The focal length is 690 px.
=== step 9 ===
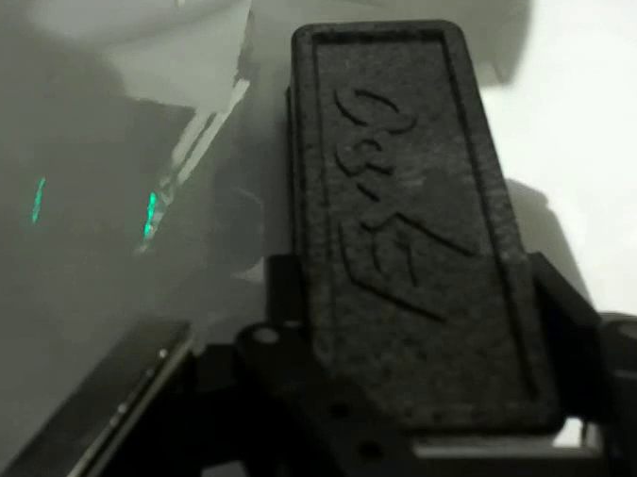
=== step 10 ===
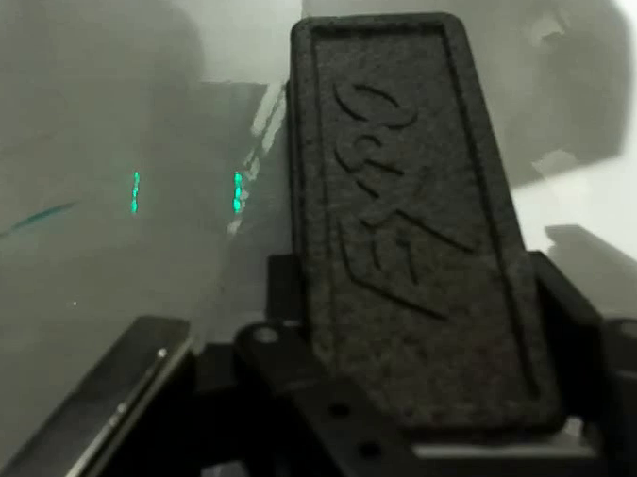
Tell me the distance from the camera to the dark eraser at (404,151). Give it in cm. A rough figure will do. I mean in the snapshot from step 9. approx. 16 cm
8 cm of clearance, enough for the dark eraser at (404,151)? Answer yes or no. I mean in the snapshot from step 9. yes
